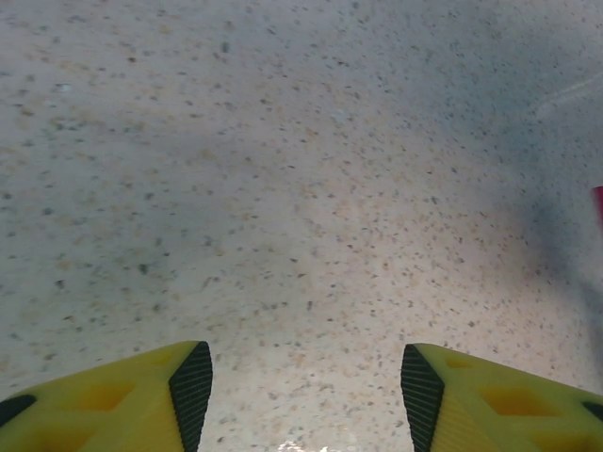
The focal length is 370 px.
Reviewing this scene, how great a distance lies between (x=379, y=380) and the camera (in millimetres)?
180

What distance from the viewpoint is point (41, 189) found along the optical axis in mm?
131

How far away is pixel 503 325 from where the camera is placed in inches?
8.69

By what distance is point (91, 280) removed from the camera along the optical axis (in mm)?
134

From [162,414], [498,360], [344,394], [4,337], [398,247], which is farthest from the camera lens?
[498,360]

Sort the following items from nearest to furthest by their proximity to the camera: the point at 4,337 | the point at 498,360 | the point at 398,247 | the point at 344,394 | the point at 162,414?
the point at 162,414 < the point at 4,337 < the point at 344,394 < the point at 398,247 < the point at 498,360

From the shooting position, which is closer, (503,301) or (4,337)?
(4,337)

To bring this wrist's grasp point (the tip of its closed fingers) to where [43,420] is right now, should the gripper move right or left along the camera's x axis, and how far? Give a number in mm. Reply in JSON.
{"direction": "left", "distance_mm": 41}

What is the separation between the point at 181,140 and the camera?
0.507 ft

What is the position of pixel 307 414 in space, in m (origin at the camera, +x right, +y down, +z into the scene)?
(0.003, 0.084, 0.162)

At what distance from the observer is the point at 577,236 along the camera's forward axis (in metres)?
0.26

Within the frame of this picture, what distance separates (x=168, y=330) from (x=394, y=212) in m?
0.12

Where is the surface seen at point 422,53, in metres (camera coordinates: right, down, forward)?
(0.074, -0.105, 0.222)

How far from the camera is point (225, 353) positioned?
15.1 cm

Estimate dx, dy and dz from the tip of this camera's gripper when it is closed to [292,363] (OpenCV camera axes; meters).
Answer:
(-0.005, 0.027, 0.069)

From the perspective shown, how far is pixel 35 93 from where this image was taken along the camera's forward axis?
0.13 metres

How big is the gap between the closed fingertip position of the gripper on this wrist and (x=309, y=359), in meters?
0.08

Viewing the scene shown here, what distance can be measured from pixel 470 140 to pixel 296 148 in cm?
12.2

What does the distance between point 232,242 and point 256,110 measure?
0.206 feet

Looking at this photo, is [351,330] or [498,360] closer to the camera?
[351,330]

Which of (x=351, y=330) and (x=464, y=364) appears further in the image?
(x=351, y=330)

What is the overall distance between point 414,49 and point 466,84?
4.5 centimetres

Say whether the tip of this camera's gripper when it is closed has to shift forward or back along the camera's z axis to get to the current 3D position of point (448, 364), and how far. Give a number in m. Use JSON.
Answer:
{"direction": "back", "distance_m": 0.018}

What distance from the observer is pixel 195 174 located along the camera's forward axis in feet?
0.51

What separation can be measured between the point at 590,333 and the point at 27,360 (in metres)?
0.33

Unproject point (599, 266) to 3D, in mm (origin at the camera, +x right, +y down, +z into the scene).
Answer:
(223, 30, 271)

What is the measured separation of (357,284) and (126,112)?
0.421 ft
